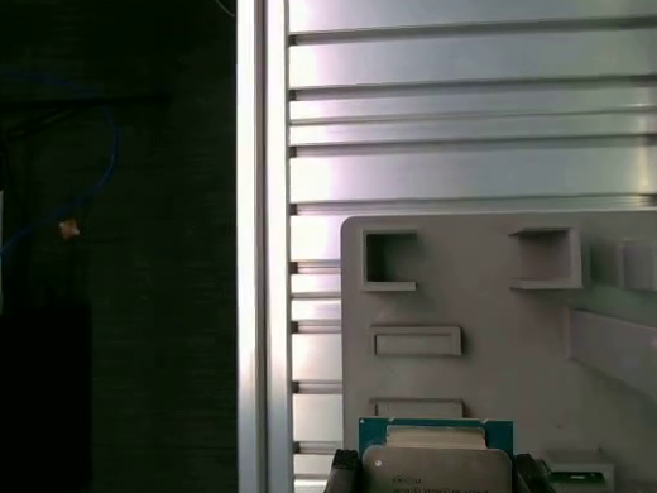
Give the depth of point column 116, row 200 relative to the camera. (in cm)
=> It's about 125.1 cm away.
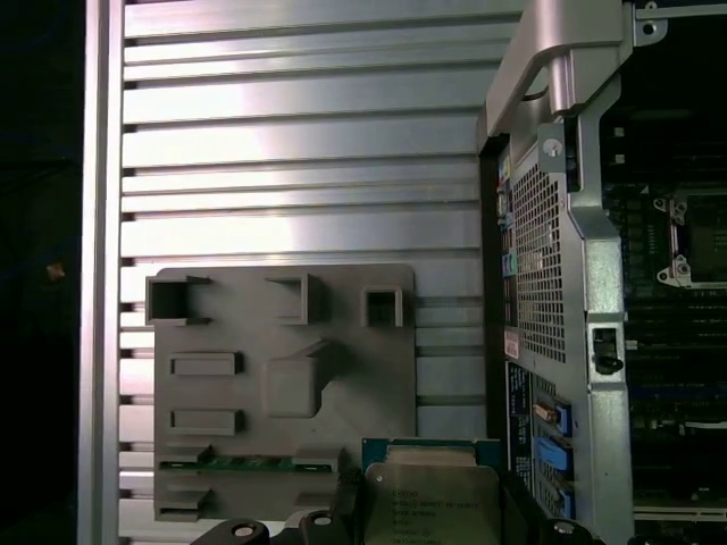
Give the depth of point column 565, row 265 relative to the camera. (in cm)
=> It's about 21.6 cm away.
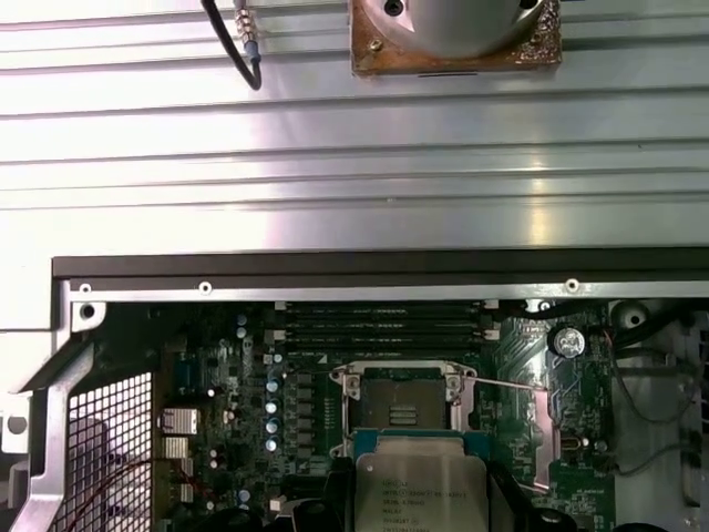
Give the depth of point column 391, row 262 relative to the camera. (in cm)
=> It's about 16.3 cm away.
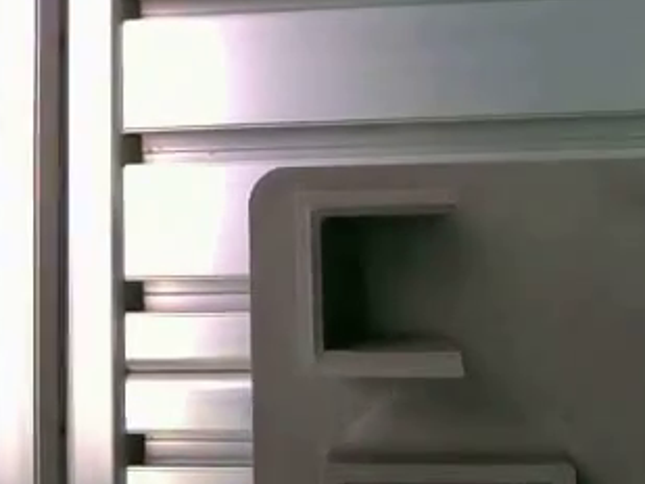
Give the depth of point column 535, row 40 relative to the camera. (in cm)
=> It's about 21.7 cm away.
